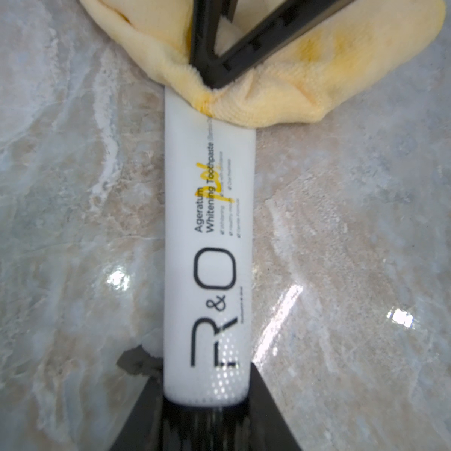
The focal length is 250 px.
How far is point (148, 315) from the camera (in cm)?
10.3
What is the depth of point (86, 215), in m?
0.107
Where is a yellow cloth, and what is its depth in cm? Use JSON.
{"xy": [372, 36], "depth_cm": 10.4}
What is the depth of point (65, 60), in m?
0.122
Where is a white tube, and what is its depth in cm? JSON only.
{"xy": [209, 147], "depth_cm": 10.1}
